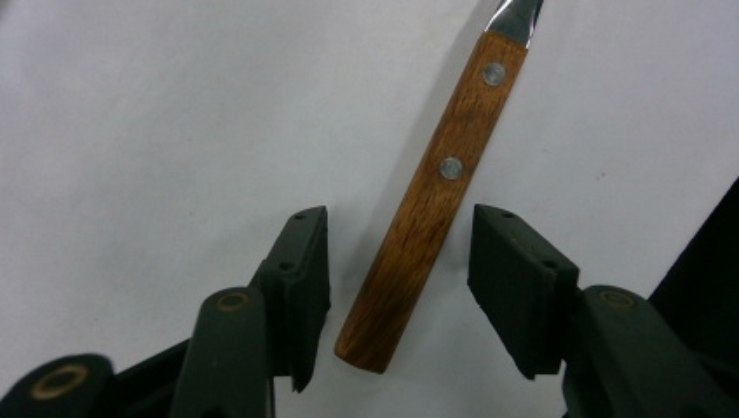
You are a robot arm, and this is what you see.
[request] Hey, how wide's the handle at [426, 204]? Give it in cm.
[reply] about 1.4 centimeters
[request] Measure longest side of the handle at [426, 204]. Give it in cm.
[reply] about 9.7 centimeters
